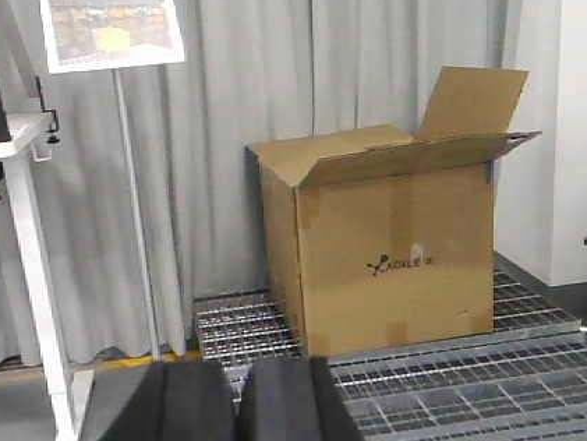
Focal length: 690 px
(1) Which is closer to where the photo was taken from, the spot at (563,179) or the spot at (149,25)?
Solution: The spot at (149,25)
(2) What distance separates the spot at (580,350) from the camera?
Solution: 1.82 meters
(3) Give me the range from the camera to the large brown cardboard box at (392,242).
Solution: 1.68 meters
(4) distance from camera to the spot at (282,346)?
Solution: 1.82 meters
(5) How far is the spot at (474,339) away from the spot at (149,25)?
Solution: 1.11 meters
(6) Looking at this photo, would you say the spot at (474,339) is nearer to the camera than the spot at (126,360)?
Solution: Yep
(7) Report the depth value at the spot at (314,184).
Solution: 1.59 meters
